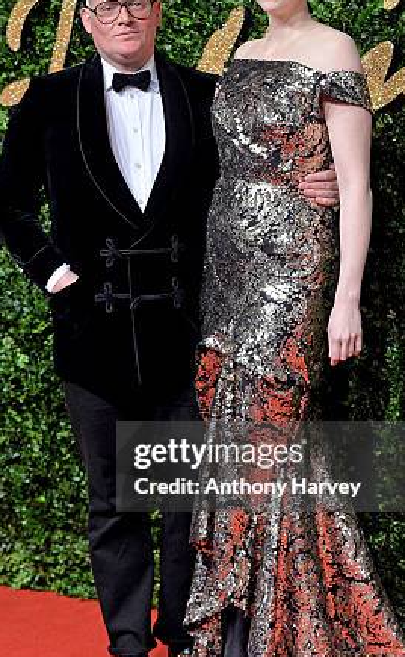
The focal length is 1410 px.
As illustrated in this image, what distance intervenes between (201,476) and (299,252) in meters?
0.66

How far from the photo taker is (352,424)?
4.21 metres

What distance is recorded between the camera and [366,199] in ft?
11.5

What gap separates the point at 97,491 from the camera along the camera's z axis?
383cm

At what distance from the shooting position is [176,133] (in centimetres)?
371

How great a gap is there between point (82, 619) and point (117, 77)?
1852 mm

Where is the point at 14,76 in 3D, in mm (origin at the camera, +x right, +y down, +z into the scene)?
(-627, -838, 4705)

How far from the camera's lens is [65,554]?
15.9 ft

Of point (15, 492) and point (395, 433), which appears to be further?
point (15, 492)

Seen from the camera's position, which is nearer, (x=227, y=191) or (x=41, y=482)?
(x=227, y=191)

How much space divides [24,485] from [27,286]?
691 millimetres

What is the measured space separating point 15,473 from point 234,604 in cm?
144

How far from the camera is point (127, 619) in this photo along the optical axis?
3.83m

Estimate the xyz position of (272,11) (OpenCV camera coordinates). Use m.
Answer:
(0.18, -0.80, 3.58)

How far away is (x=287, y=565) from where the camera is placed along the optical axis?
3.64m

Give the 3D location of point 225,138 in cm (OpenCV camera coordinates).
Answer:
(6, -48, 360)

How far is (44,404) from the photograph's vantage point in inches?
188

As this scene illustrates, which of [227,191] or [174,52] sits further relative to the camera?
[174,52]

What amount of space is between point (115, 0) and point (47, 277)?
742 mm

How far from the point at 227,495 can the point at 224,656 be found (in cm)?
43

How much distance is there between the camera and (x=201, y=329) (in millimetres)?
3784
